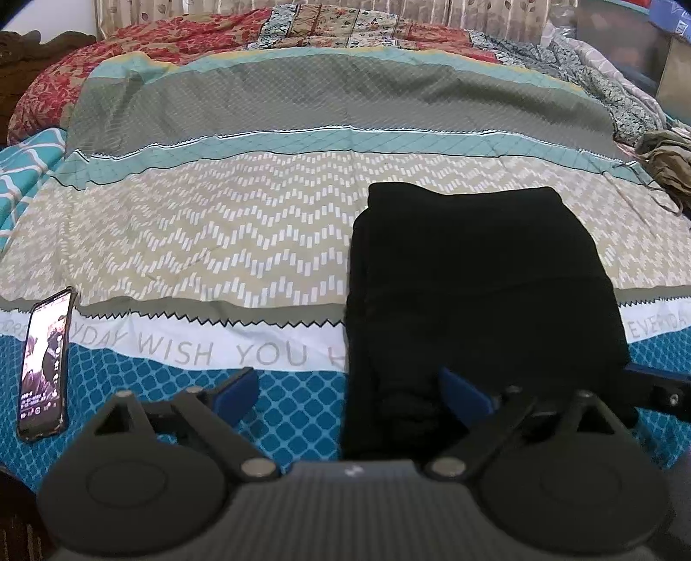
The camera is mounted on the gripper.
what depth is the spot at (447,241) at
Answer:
0.218 m
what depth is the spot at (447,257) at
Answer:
0.211 m
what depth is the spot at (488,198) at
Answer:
0.255 m
